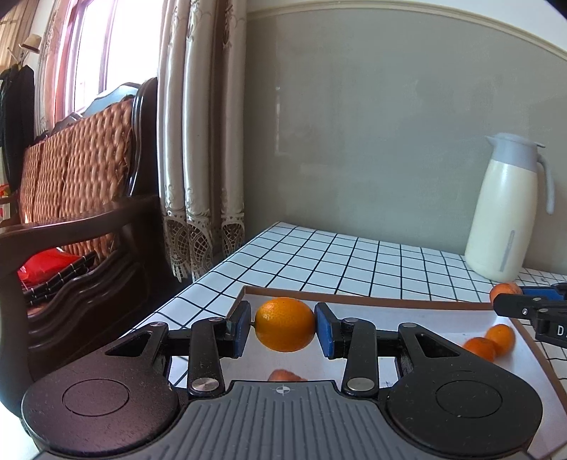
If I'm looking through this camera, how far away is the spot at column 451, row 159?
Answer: Roughly 45 centimetres
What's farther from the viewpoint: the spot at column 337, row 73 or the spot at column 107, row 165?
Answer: The spot at column 107, row 165
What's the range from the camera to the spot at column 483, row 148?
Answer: Roughly 41 centimetres
